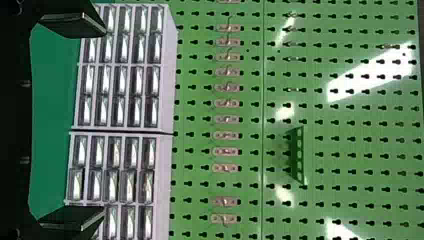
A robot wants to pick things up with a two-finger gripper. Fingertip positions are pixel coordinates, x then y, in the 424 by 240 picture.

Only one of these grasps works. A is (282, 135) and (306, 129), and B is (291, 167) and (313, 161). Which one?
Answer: B

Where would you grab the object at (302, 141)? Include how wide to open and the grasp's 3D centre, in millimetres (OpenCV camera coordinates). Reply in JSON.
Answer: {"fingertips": [[290, 155], [313, 155]], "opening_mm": 66, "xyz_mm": [254, 96, 617]}

